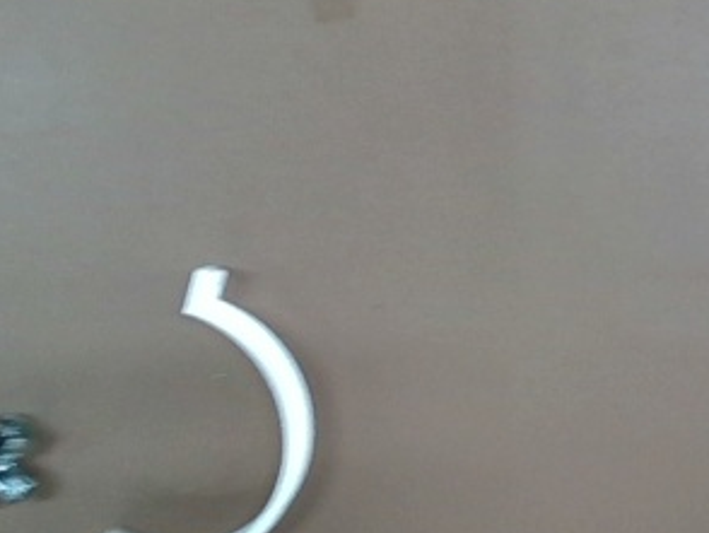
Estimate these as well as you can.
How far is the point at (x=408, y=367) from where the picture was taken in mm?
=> 539 millimetres
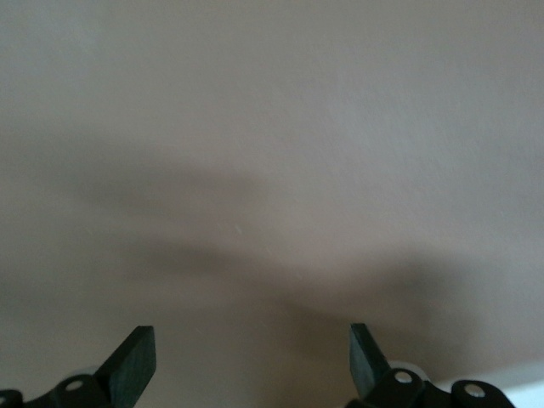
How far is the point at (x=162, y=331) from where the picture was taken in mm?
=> 281 millimetres
